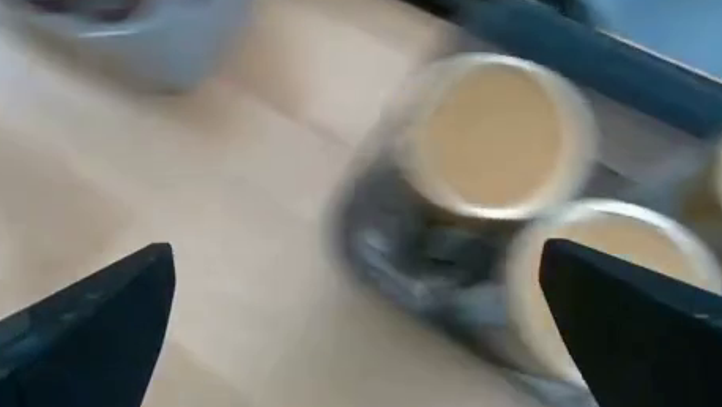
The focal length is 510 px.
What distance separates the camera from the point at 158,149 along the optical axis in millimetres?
291

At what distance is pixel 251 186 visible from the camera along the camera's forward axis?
11.32 inches

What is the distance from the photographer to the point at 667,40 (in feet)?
1.039

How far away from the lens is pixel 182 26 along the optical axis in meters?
0.277

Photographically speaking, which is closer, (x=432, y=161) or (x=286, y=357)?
(x=432, y=161)

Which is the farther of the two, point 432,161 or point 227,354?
point 227,354

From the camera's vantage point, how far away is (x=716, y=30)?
31.9cm

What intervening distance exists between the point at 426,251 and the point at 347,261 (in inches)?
2.44

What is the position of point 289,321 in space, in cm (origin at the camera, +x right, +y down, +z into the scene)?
(-3.9, 6.2, 27.2)

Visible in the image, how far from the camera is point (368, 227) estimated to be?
0.933 ft

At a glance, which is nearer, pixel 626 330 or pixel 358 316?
pixel 626 330

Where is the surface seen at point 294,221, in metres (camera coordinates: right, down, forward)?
(-0.038, 0.010, 0.284)

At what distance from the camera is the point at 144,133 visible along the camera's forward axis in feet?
0.962

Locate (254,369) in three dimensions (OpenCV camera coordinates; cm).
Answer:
(-5.6, 8.7, 26.5)

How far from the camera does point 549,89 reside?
0.604 feet

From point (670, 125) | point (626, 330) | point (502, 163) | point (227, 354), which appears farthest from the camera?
point (670, 125)

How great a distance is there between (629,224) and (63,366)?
17.5 centimetres

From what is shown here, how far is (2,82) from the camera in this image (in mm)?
298

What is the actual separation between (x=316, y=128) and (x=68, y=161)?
149 mm

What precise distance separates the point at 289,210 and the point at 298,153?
3.4 cm

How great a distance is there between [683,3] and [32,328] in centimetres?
37.6

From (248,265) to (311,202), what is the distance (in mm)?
49

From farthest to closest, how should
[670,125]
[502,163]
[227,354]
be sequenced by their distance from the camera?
[670,125] > [227,354] > [502,163]
